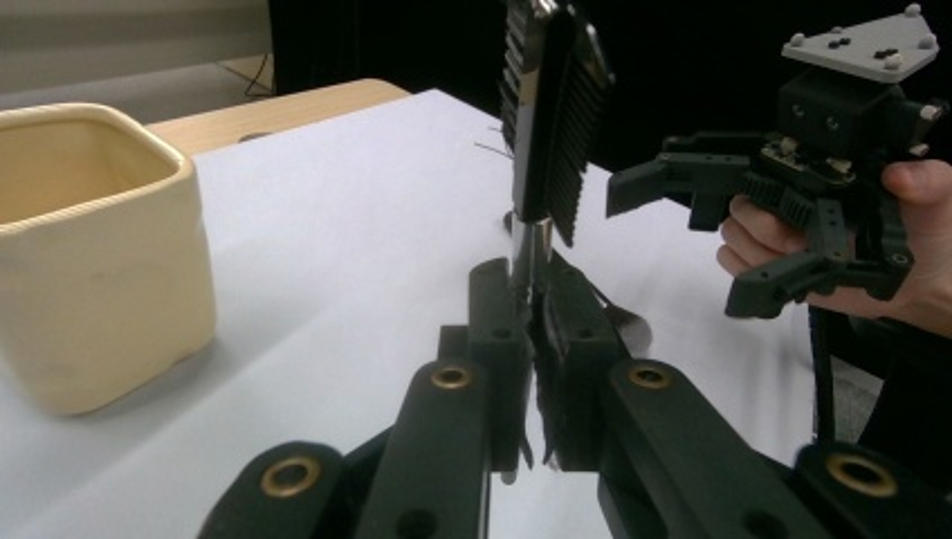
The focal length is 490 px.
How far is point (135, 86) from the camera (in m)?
1.599
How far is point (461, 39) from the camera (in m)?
1.133
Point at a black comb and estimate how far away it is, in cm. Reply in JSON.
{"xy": [557, 84], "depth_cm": 7.2}
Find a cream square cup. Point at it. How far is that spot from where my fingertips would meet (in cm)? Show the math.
Where the fingertips would meet: pixel (521, 297), depth ≈ 11.2 cm
Cream square cup: pixel (106, 295), depth ≈ 19.0 cm
Forward = object depth - fingertip depth = 19.0 - 11.2 = 7.8 cm
Right of the fingertips ≈ -15.6 cm
Down from the fingertips ≈ 0.4 cm
Distance = √(forward² + right² + down²) = √(7.8² + (-15.6)² + 0.4²) = 17.4 cm
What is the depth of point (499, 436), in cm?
8.0
